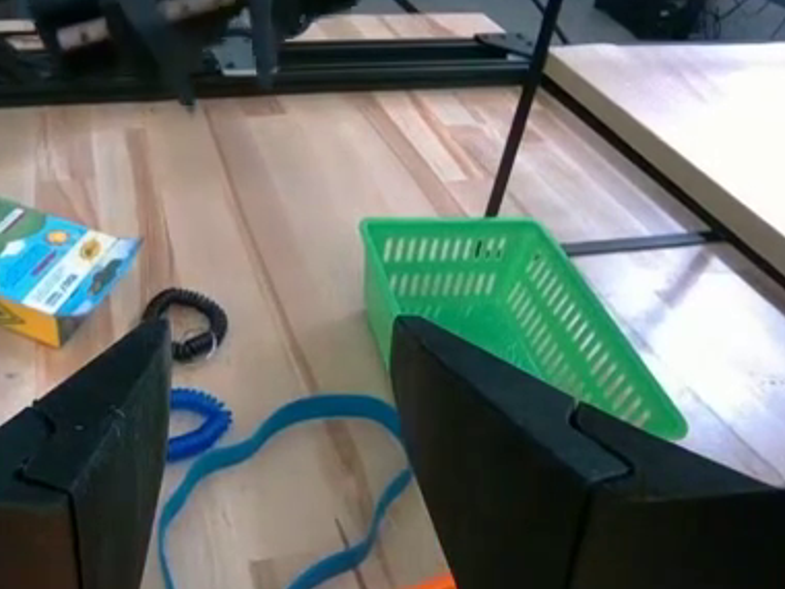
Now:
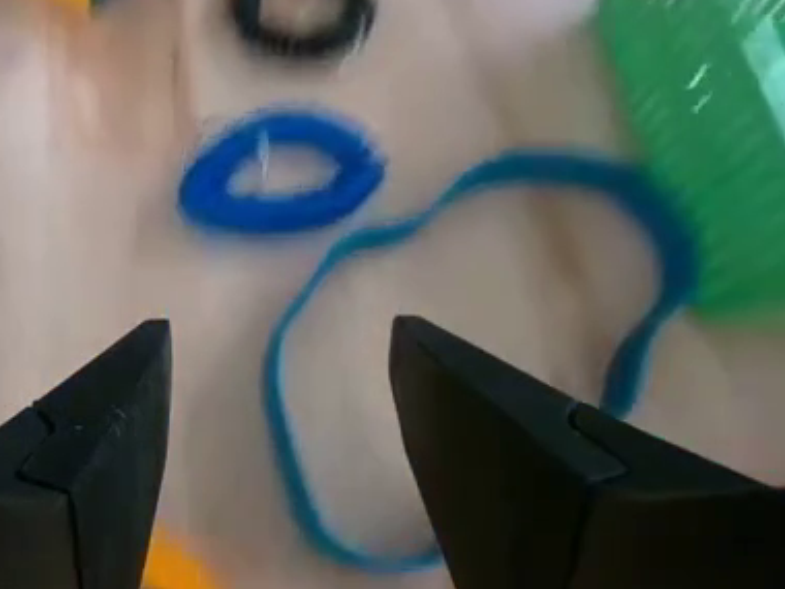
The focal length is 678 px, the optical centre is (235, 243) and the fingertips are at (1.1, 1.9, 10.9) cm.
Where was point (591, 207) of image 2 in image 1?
[363, 426]
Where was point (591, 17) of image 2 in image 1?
[362, 310]
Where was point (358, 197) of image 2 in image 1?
[215, 435]
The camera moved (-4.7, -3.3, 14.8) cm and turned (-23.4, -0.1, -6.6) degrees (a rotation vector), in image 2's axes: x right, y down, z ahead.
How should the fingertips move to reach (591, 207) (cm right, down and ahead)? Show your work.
Same point in image 1: (363, 426)
Lens distortion: small
Corrected for the turn = (363, 426) rotated by (23.4, 0.1, 6.6) degrees = (355, 158)
Disparity in x = 355 - 591 = -236 px
Pixels from centre = 355 - 235 = 120 px
Depth = (focal length * move right - pixels from centre * move ahead) / disparity = (678 * (-4.7) - 120 * 14.8) / (-236) = (-3186.6 - 1776) / (-236) = -4962.6 / (-236) = 21.0 cm
Right of the camera = (x - centre x) * depth / focal length = (591 - 235) * 21.0 / 678 = 11.0 cm
Down from the camera = (y - centre y) * depth / focal length = (207 - 243) * 21.0 / 678 = -1.1 cm
From the fingertips = (right, down, depth) - fingertips = (11.0, -1.1, 21.0) - (1.1, 1.9, 10.9) = (9.9, -3.0, 10.1) cm
If I closed now, would that point be between the fingertips? no
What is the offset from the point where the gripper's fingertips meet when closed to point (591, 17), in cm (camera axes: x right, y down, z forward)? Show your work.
Same point in image 1: (362, 310)
Lens distortion: small
Corrected for the turn = (362, 310) rotated by (23.4, 0.1, 6.6) degrees = (376, 42)
Disparity in x = 376 - 591 = -215 px
Pixels from centre = 376 - 235 = 141 px
Depth = (focal length * move right - pixels from centre * move ahead) / disparity = (678 * (-4.7) - 141 * 14.8) / (-215) = (-3186.6 - 2086.8) / (-215) = -5273.4 / (-215) = 24.5 cm
Right of the camera ~ 13.0 cm
Down from the camera ~ -8.3 cm
From the fingertips = (right, down, depth) - fingertips = (13.0, -8.3, 24.5) - (1.1, 1.9, 10.9) = (11.9, -10.2, 13.6) cm
If I closed now, would that point be between the fingertips? no
